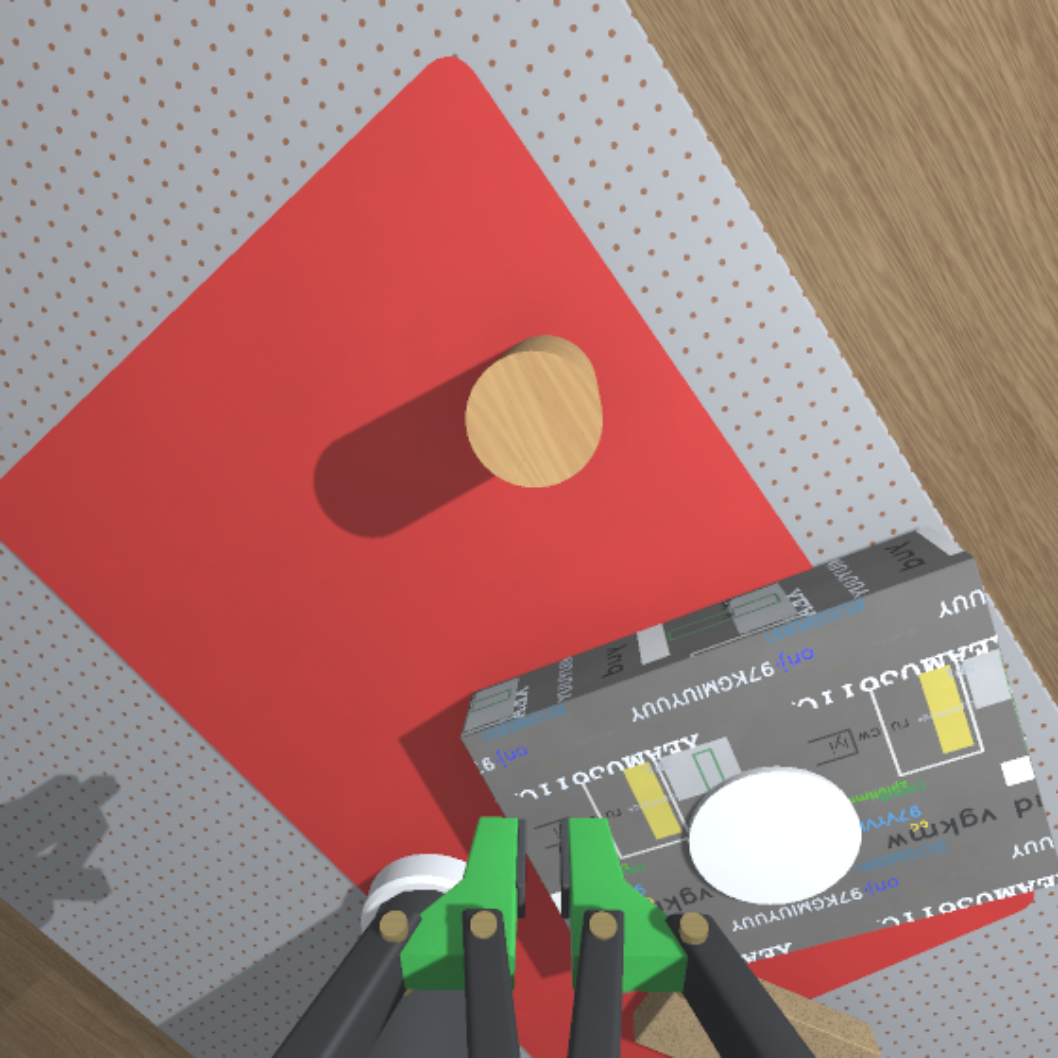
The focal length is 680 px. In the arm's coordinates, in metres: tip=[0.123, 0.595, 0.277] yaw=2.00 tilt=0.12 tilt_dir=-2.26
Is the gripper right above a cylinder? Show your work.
Cylinder: at (535, 412)
Where the gripper would land: (565, 504)
Error right in the picture ≈ -0.010 m
Error up in the picture ≈ 0.062 m
Picture right, in the arm's axes = (cos(yaw), sin(yaw)) = (cos(2.00), sin(2.00)) = (-0.416, 0.909)
Picture up, in the arm's axes = (-sin(yaw), cos(yaw)) = (-0.909, -0.416)
Move = error right * picture right + error up * picture up = -0.010 * (-0.416, 0.909) + 0.062 * (-0.909, -0.416) = (-0.052, -0.035) m
Target = tip + move = (0.123, 0.595) + (-0.052, -0.035) = (0.071, 0.560) m
Distance to move = sqrt((-0.052)^2 + (-0.035)^2) = 0.063 m
Lined up (within 0.02 m)? 0.063 >= 0.02, so no
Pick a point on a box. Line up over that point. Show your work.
Box: at (796, 692)
Where the gripper would land: (565, 504)
Error right in the picture ≈ 0.112 m
Error up in the picture ≈ -0.079 m
Picture right, in the arm's axes = (cos(yaw), sin(yaw)) = (cos(2.00), sin(2.00)) = (-0.416, 0.909)
Picture up, in the arm's axes = (-sin(yaw), cos(yaw)) = (-0.909, -0.416)
Move = error right * picture right + error up * picture up = 0.112 * (-0.416, 0.909) + (-0.079) * (-0.909, -0.416) = (0.025, 0.135) m
Target = tip + move = (0.123, 0.595) + (0.025, 0.135) = (0.148, 0.730) m
Distance to move = sqrt(0.025^2 + 0.135^2) = 0.137 m
Lined up to begin with (within 0.02 m)? 0.137 >= 0.02, so no
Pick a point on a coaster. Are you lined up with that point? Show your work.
Coaster: at (773, 836)
Where the gripper would land: (565, 504)
Error right in the picture ≈ 0.110 m
Error up in the picture ≈ -0.163 m
Picture right, in the arm's axes = (cos(yaw), sin(yaw)) = (cos(2.00), sin(2.00)) = (-0.416, 0.909)
Picture up, in the arm's axes = (-sin(yaw), cos(yaw)) = (-0.909, -0.416)
Move = error right * picture right + error up * picture up = 0.110 * (-0.416, 0.909) + (-0.163) * (-0.909, -0.416) = (0.102, 0.168) m
Target = tip + move = (0.123, 0.595) + (0.102, 0.168) = (0.225, 0.763) m
Distance to move = sqrt(0.102^2 + 0.168^2) = 0.197 m
Lined up (within 0.02 m)? 0.197 >= 0.02, so no
